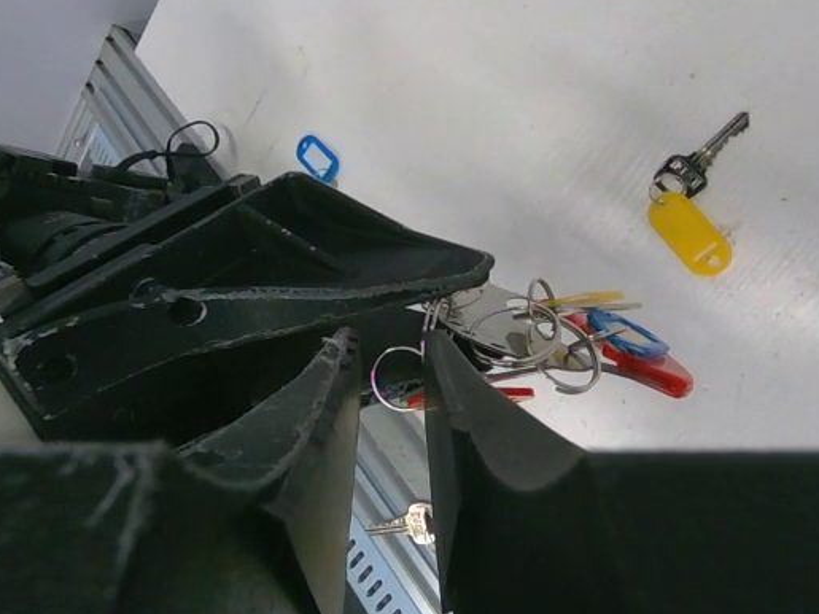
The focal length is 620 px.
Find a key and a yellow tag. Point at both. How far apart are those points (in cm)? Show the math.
Key: at (684, 169), depth: about 31.0 cm
Yellow tag: at (679, 223), depth: about 30.8 cm
Offset across the image: about 2.8 cm
Depth offset = 31.0 - 30.8 = 0.2 cm
Total distance = sqrt(offset across the image^2 + depth offset^2) = sqrt(2.8^2 + 0.2^2) = 2.8 cm
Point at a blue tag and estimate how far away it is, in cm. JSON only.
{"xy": [317, 156], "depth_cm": 46.3}
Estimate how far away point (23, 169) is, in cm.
27.0
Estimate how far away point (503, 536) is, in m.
0.050
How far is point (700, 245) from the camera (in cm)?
30.2
